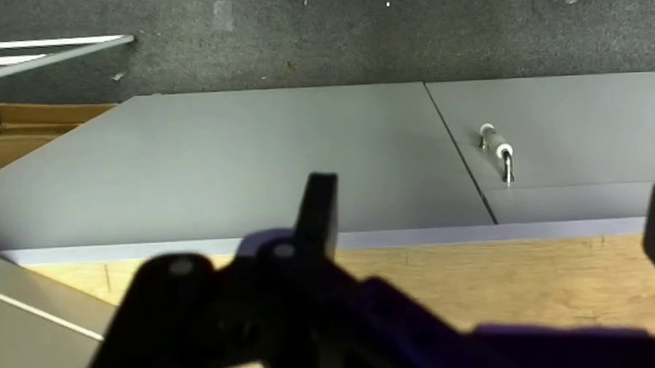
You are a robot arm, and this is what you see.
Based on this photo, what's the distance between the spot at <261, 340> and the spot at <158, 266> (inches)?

Approx. 1 in.

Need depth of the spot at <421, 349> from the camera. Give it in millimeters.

Approx. 83 mm.

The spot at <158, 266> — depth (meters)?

Approx. 0.11 m.

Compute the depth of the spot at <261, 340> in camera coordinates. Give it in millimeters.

Approx. 120 mm.

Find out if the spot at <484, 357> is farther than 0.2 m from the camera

No.

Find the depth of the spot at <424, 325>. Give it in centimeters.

Approx. 9 cm.

